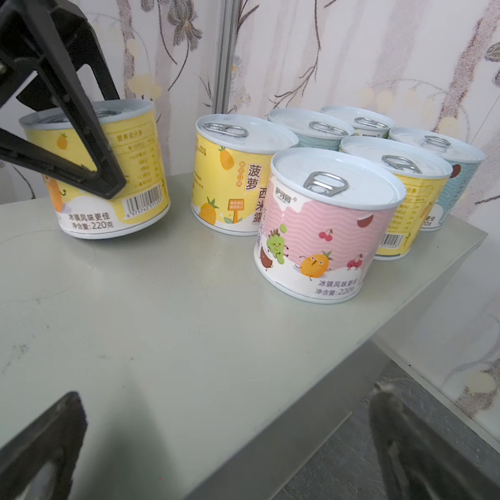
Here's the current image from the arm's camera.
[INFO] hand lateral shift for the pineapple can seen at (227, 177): right by 0.3cm
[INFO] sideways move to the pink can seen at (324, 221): right by 5.1cm
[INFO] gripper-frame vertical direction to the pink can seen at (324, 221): up
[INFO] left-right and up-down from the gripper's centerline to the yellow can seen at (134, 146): left by 5.0cm, up by 6.1cm
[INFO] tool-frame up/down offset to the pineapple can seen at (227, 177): up by 3.8cm
